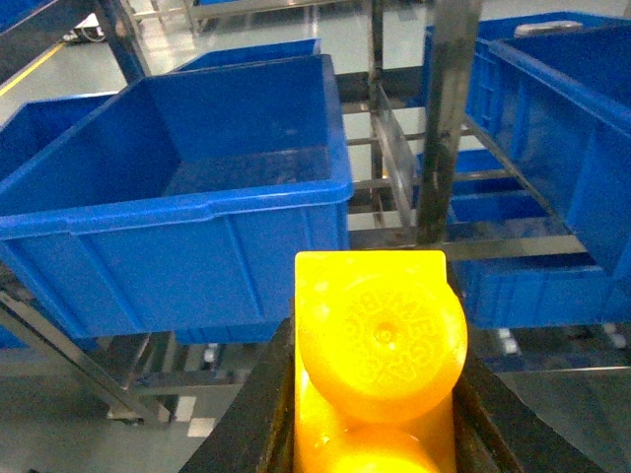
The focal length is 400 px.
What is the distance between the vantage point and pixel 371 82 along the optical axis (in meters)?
1.102

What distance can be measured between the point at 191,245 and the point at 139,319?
0.133 m

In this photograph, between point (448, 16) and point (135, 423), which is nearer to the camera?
point (448, 16)

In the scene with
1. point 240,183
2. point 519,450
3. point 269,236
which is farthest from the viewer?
point 240,183

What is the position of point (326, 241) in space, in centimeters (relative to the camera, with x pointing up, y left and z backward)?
(0.1, -0.3, -36.0)

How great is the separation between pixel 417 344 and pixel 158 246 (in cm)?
33.5

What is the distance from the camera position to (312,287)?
72 mm

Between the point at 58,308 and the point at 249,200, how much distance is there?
0.807 feet

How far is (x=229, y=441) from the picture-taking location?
6.4 centimetres

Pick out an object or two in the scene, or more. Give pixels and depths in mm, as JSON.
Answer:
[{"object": "yellow block", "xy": [380, 345], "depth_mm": 66}, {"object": "large empty blue bin", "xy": [198, 211], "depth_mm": 321}]

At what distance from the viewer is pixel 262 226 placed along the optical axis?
1.128 feet

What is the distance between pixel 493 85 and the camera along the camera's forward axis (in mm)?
710

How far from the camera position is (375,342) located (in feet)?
0.217

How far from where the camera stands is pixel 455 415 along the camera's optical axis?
7.2 cm

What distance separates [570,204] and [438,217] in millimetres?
163

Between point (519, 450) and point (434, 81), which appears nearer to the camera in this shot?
point (519, 450)

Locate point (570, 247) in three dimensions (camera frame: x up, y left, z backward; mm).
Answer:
(-7, -339, -536)

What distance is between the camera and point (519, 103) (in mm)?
600
